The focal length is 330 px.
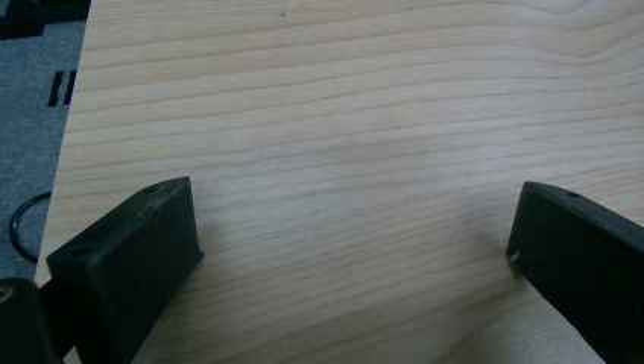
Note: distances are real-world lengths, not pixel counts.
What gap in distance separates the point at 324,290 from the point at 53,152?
3.863ft

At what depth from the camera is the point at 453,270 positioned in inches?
3.79

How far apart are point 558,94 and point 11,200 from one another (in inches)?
48.10

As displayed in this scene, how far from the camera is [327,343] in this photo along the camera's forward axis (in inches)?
3.46

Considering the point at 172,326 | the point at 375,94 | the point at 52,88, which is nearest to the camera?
the point at 172,326

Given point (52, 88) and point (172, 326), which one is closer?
point (172, 326)

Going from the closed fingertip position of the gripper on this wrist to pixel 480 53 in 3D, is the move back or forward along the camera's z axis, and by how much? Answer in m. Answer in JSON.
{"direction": "forward", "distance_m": 0.019}

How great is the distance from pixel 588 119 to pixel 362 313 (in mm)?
108

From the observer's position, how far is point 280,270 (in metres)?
0.096

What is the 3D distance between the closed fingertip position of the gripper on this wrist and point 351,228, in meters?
0.014

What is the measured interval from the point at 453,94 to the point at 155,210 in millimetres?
107

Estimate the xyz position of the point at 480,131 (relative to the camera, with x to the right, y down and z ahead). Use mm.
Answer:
(56, -18, 117)

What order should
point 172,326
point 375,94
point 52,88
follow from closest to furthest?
point 172,326
point 375,94
point 52,88

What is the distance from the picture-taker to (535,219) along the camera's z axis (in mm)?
78

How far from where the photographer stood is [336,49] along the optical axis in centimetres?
13.3

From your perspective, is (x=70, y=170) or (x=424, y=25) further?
(x=424, y=25)

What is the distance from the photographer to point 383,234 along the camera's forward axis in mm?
101

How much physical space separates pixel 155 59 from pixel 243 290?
0.097 meters

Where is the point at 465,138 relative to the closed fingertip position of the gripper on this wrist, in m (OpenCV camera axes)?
(0.041, -0.023, 0.002)

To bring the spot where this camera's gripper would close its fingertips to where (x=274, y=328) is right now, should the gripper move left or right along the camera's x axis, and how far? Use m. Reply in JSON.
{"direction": "left", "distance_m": 0.023}

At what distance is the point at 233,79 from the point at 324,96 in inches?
1.40

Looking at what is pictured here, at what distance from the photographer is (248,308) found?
92 millimetres

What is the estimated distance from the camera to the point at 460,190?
0.351 feet

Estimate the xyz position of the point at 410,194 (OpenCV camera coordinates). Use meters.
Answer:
(0.029, 0.004, 0.106)

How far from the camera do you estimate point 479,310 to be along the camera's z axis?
92 mm

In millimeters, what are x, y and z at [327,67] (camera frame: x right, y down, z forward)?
(2, -45, 128)

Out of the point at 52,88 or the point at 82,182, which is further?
the point at 52,88
